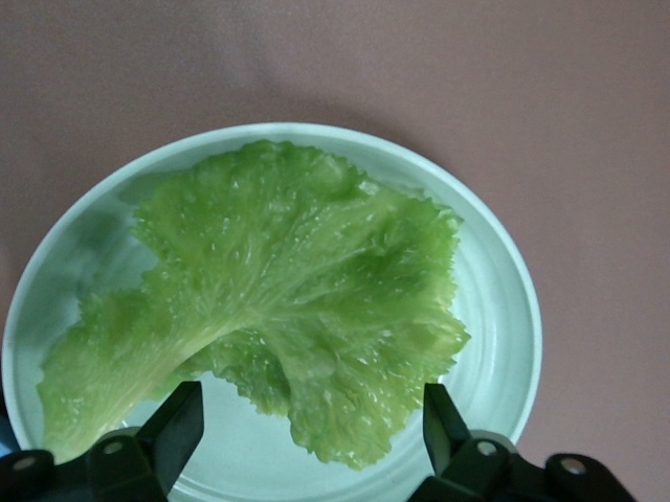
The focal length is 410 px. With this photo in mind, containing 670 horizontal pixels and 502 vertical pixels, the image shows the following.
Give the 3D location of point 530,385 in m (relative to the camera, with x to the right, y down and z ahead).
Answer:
(0.079, 0.053, 0.165)

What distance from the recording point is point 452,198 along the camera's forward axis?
146mm

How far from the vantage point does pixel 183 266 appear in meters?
0.144

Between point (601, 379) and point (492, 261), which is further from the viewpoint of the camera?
point (601, 379)

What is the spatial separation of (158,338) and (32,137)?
0.084 m

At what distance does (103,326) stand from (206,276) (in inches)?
1.65

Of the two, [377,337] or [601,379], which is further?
[601,379]

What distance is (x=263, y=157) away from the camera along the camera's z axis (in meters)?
0.134

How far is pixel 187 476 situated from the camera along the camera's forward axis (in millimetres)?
181

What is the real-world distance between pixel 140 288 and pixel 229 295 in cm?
3.2

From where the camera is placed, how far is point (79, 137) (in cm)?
14.4

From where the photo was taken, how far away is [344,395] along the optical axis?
16.0 centimetres

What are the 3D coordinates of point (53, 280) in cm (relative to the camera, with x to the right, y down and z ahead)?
(-9.4, 0.8, 13.2)

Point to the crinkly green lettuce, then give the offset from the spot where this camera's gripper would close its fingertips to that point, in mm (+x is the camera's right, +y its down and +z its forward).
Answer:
[274, 294], offset (-13, -48, -15)

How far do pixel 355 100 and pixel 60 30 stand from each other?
10.2cm

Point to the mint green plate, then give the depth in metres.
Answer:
(503, 315), 0.166 metres

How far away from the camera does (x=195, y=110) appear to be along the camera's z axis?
0.146 m

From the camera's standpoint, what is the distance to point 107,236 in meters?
0.136

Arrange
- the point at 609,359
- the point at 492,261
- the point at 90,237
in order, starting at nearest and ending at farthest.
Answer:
the point at 90,237, the point at 492,261, the point at 609,359
